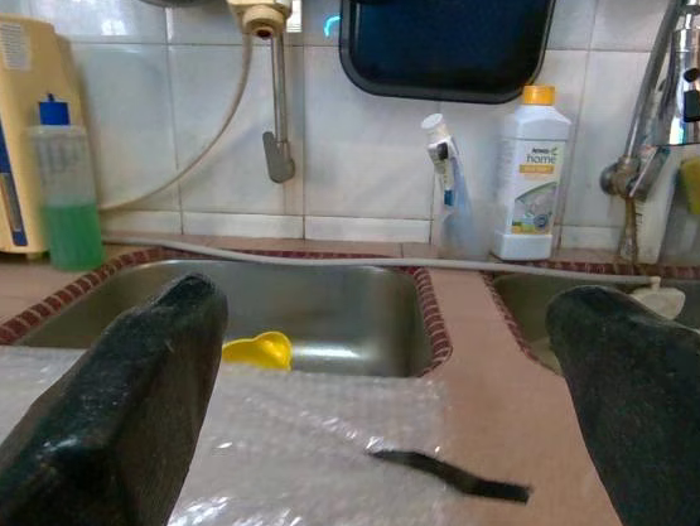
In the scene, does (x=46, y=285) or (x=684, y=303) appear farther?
(x=684, y=303)

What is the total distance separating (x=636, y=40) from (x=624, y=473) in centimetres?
74.2

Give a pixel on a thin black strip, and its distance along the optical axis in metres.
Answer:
[450,474], 0.285 metres

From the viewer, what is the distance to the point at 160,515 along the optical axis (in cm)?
7.2

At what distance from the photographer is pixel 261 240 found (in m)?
0.76

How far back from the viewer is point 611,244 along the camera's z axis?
0.74 m

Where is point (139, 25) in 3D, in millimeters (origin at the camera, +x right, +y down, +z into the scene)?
(-292, -328, 699)

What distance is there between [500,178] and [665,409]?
64.9cm

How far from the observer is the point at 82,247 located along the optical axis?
608mm

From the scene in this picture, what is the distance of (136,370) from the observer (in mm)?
66

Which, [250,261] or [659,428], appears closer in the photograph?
[659,428]

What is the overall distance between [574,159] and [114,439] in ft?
2.47

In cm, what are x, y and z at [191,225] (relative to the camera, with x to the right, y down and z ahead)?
(-24.3, -5.8, 77.1)

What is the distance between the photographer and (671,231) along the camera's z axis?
0.67 meters

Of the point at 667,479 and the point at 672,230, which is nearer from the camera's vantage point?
the point at 667,479

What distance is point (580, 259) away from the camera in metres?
0.70

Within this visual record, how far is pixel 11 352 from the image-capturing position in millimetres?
388

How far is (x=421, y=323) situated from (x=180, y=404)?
47.1 cm
